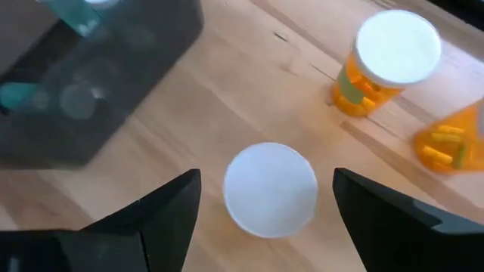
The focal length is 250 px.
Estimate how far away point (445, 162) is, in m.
0.164
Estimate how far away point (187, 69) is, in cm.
20.6
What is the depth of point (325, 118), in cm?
18.8
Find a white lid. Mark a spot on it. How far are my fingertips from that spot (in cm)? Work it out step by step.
Where the fingertips would meet: at (271, 177), depth ≈ 10.9 cm
White lid: at (397, 50), depth ≈ 12.9 cm
Forward = object depth − fingertip depth = 12.9 − 10.9 = 2.0 cm
Right of the fingertips ≈ 6.9 cm
Down from the fingertips ≈ -6.4 cm
Straight-line distance = √(forward² + right² + down²) = √(2.0² + 6.9² + (-6.4)²) = 9.6 cm
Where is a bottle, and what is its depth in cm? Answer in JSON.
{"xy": [448, 142], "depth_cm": 15.5}
